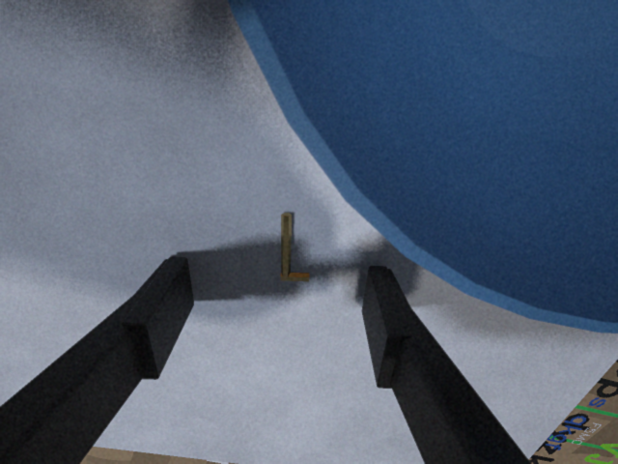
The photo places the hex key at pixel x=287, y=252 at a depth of 13.7 cm.
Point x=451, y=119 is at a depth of 9.8 cm.
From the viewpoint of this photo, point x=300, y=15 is 6.2 cm away.
